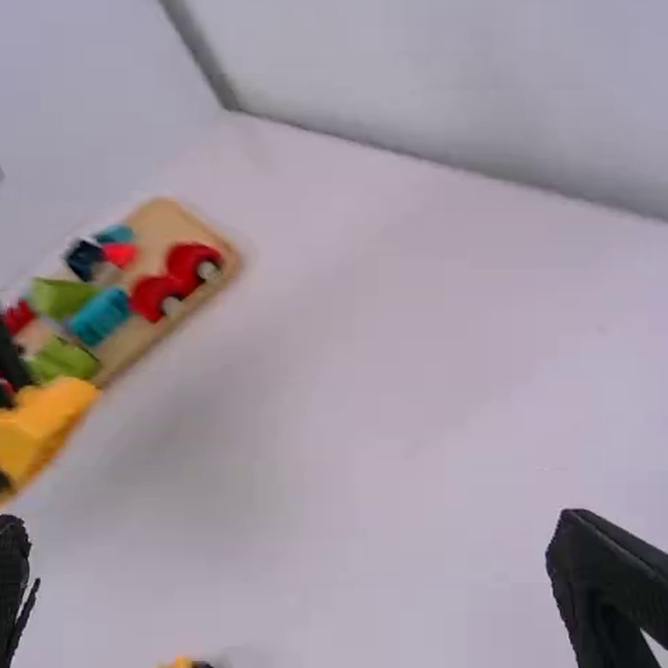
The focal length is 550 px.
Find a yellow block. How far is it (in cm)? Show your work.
Position in the image: (21, 440)
Edges: (12, 409), (56, 453)
Size in the image = √((56 - 12)² + (453 - 409)²) = 62 px
Physical size ≈ 2.3 cm
Depth = focal length · physical size / size in the image = 550 · 2.3 / 62 = 20.4 cm
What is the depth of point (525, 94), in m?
0.394
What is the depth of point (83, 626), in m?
0.347
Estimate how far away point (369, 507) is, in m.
0.309
